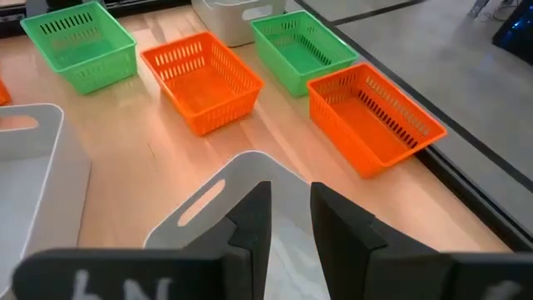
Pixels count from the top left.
- the orange basket near (378, 127) lateral offset from the gripper axis (inches; positive means right): 6.0
- required lateral move for the green basket near (302, 51): right
- the green basket near (302, 51) approach depth from fingertips (inches): 16.7
